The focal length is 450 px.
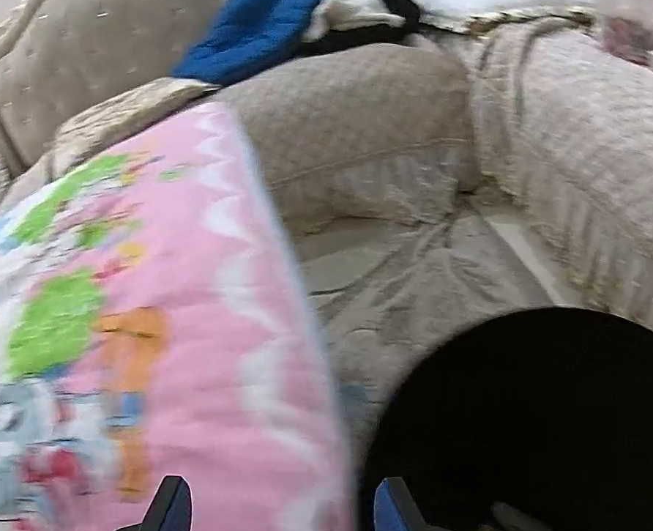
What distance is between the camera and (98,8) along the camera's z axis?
121.5 centimetres

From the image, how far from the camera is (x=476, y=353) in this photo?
221 mm

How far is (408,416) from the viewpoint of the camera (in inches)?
8.00

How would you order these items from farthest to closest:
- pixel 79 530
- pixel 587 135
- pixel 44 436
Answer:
pixel 587 135, pixel 44 436, pixel 79 530

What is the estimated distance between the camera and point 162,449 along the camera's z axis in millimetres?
154

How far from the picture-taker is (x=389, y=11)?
3.772 ft

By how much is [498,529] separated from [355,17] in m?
1.18

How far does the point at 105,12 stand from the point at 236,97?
72.7 centimetres

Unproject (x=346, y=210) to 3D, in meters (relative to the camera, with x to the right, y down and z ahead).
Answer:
(0.051, -0.137, 1.120)

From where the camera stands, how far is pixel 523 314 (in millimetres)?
220

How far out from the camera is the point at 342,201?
110.7 cm

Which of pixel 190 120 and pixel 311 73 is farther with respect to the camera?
pixel 311 73

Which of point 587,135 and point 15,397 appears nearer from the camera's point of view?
point 15,397

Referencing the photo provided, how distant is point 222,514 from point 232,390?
0.06m

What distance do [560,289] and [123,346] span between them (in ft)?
2.87

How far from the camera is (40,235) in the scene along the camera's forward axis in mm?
385

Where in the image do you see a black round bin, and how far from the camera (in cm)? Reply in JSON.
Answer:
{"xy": [564, 442], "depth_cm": 23.3}

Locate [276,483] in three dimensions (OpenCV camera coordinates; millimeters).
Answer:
(-17, 77, 146)
